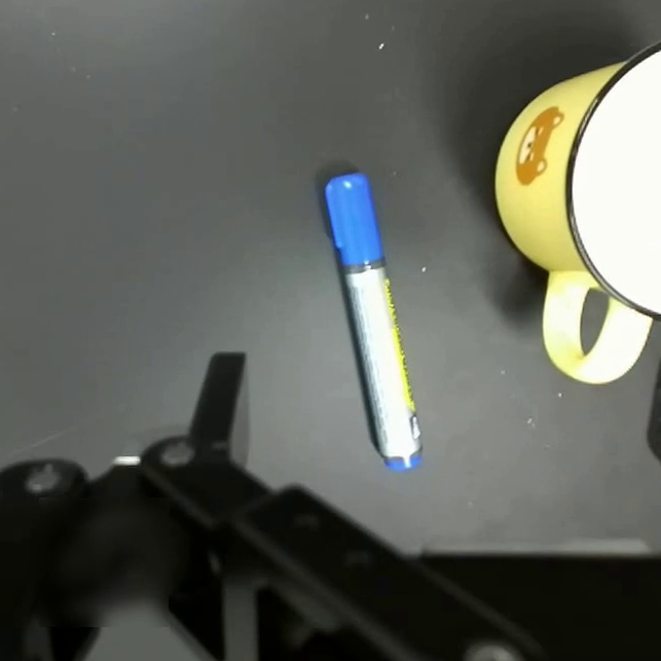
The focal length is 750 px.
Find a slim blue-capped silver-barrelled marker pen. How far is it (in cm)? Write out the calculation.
Pixel: (376, 322)
Edges: (343, 175), (402, 469)
Span in pixels = sqrt((402 - 343)^2 + (469 - 175)^2) = 300 px
Physical span: about 13.0 cm
Depth = focal length * physical span / span in pixels = 750 * 13.0 / 300 = 32.5 cm
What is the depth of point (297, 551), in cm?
8.7
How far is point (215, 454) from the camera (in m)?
0.12
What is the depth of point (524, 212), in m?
0.29
